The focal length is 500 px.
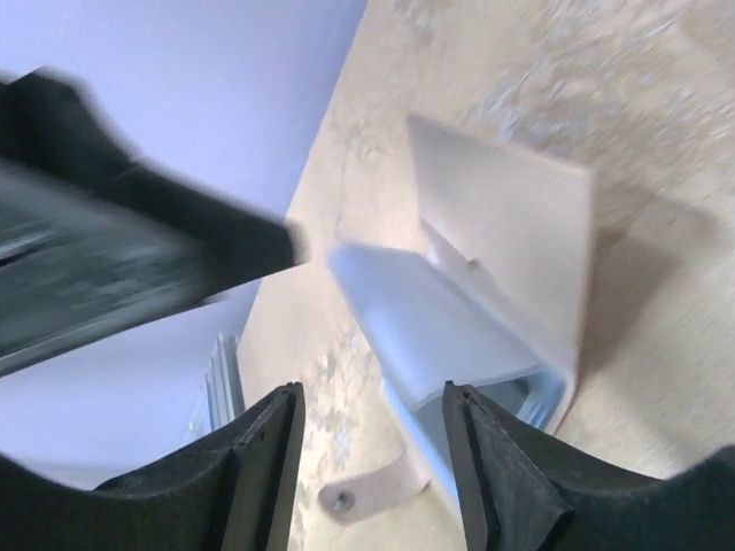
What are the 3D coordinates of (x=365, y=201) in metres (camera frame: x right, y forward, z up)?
(-0.001, 0.337, 0.050)

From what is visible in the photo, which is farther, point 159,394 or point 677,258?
point 159,394

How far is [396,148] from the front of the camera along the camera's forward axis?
312mm

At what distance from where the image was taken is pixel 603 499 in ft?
0.15

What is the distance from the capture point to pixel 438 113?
27.8cm

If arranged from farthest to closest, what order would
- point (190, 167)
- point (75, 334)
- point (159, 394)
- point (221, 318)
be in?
point (159, 394) → point (221, 318) → point (190, 167) → point (75, 334)

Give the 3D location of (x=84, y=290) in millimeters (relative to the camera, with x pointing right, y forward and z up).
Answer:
(-61, 108, -3)

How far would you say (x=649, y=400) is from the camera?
150 mm

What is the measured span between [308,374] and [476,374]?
8.97 inches

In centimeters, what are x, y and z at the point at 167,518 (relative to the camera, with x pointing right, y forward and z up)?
(-2.2, 5.4, -2.6)

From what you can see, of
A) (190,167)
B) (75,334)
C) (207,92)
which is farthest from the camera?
(190,167)

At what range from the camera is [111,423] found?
638 mm

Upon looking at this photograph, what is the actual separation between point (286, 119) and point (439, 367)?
1.123 feet

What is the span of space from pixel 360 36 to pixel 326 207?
0.14m

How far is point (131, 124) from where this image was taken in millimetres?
418

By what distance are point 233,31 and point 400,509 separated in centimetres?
36.6

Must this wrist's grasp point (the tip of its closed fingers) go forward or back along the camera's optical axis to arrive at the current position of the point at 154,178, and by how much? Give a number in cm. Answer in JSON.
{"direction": "back", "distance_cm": 3.4}

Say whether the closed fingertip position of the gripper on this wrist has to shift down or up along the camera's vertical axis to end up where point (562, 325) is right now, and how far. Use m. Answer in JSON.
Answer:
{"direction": "up", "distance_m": 0.020}

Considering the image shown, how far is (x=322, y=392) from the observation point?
353mm

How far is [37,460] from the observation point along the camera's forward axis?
2.099 feet

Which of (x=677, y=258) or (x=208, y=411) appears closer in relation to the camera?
(x=677, y=258)

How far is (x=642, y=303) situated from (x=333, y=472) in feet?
0.76

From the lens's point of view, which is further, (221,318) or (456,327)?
(221,318)

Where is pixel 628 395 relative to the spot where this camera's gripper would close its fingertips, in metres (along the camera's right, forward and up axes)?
(0.082, 0.011, -0.001)

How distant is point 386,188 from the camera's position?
316 millimetres

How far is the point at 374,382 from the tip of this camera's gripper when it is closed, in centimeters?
14.8

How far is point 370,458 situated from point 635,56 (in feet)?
0.77
